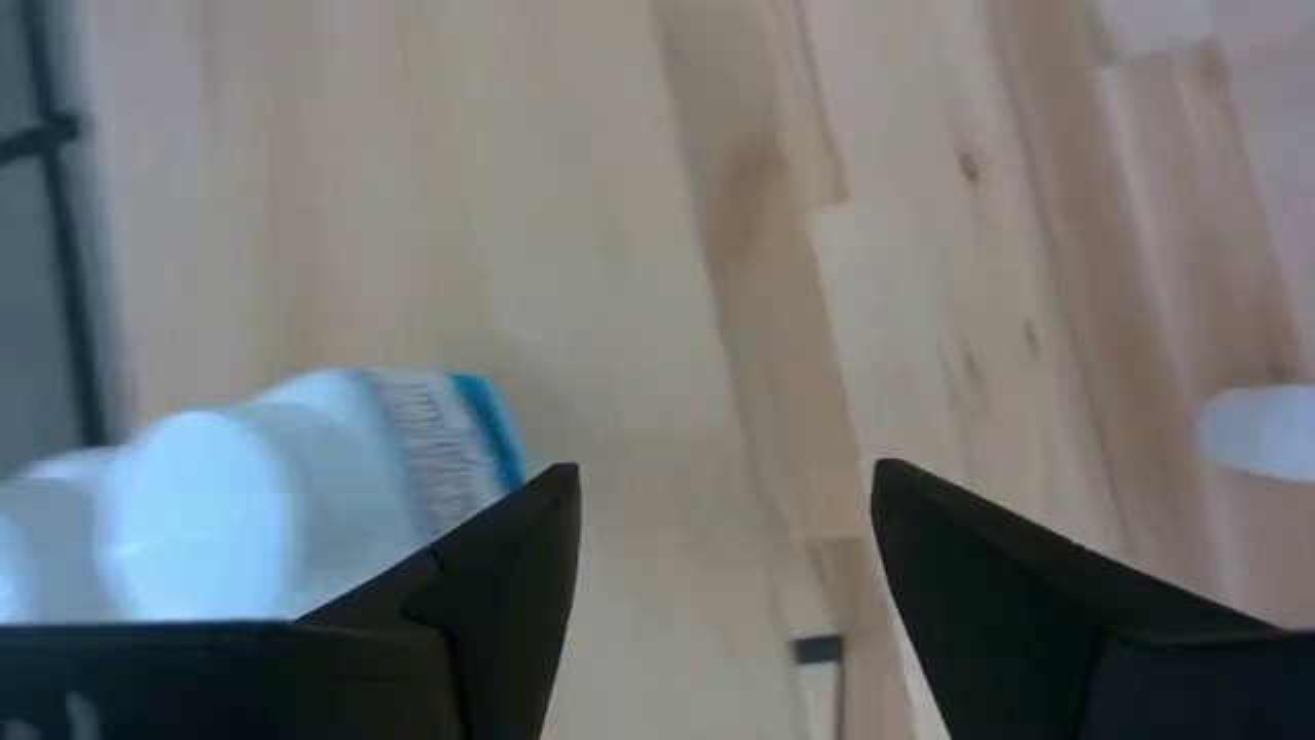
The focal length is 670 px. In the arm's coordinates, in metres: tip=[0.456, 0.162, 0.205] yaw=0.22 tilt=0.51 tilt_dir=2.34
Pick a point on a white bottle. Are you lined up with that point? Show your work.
White bottle: pixel (1258, 420)
Where the gripper would land: (811, 453)
Gap right in the image ≈ 0.154 m
Gap up in the image ≈ 0.014 m
Image right, in the arm's axes = (cos(yaw), sin(yaw)) = (cos(0.22), sin(0.22)) = (0.976, 0.218)
Image up, in the arm's axes = (-sin(yaw), cos(yaw)) = (-0.218, 0.976)
Move = gap right * image right + gap up * image up = 0.154 * (0.976, 0.218) + 0.014 * (-0.218, 0.976) = (0.147, 0.047) m
New position = tip + move = (0.456, 0.162) + (0.147, 0.047) = (0.603, 0.209) m
Distance to move = sqrt(0.147^2 + 0.047^2) = 0.154 m
Lined up (within 0.02 m)? 0.154 >= 0.02, so no
